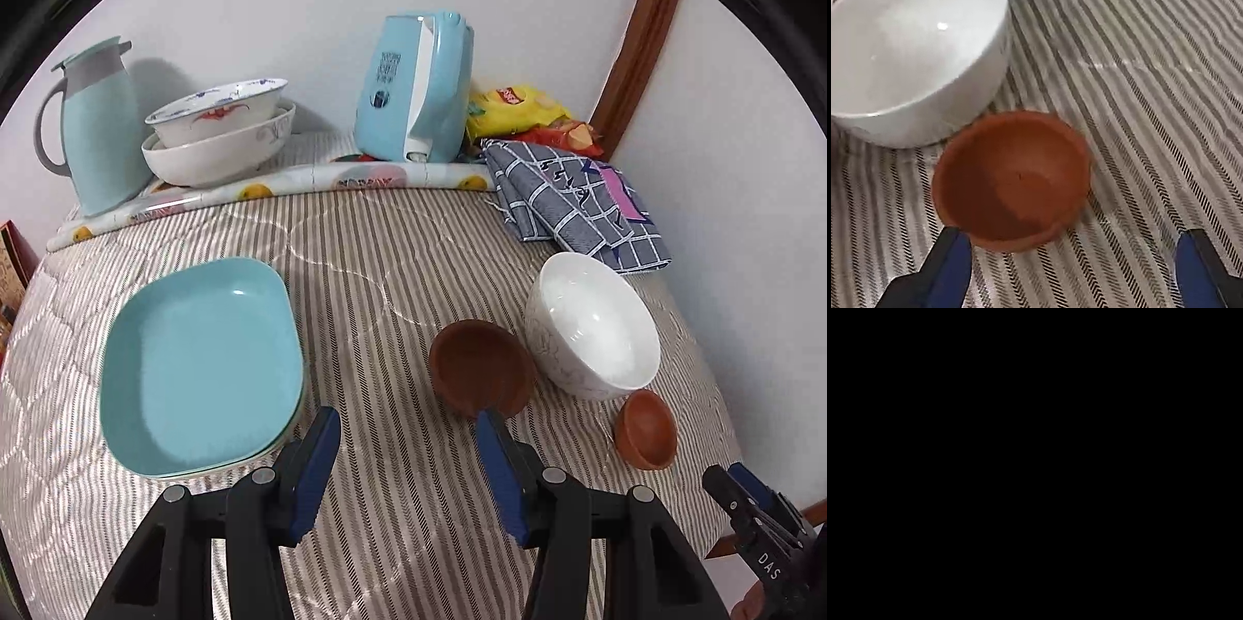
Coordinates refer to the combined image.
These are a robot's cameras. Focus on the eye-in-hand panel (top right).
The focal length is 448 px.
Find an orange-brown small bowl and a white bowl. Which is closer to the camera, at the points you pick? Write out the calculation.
Orange-brown small bowl: at (1012, 177), depth ≈ 21.6 cm
White bowl: at (909, 47), depth ≈ 26.1 cm
Compare the depths: 21.6 < 26.1
Closer: orange-brown small bowl
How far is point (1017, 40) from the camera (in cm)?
28.3
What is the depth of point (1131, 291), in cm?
18.5
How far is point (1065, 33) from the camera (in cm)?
28.1
